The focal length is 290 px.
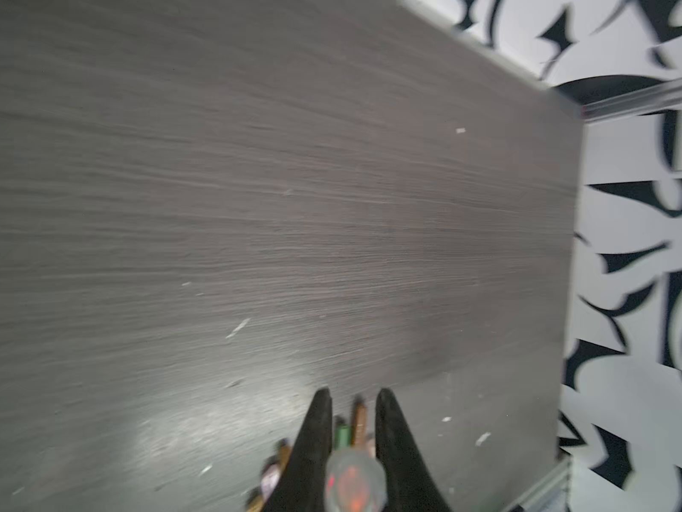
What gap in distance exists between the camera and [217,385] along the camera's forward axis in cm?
25.7

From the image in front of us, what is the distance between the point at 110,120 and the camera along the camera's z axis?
204 millimetres

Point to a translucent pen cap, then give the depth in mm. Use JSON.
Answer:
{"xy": [355, 480], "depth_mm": 67}

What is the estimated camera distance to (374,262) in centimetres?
33.0

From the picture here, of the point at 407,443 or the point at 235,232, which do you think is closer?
the point at 407,443

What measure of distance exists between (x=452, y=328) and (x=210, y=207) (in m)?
0.347

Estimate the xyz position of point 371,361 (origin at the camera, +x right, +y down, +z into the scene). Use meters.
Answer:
(0.037, 0.116, 0.341)

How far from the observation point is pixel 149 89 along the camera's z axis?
214 millimetres

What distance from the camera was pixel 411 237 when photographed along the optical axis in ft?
1.169

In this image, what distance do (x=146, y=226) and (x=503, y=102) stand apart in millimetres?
495

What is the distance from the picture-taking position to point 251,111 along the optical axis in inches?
9.85

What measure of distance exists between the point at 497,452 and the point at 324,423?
0.576 m

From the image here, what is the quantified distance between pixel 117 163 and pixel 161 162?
0.089 feet

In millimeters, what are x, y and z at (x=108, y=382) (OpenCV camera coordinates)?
(-170, 87, 218)

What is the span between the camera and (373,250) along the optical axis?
1.076 ft

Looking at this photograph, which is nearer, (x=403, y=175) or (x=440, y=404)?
(x=403, y=175)

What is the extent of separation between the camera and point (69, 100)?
19.3 cm

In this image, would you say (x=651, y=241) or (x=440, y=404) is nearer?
(x=440, y=404)
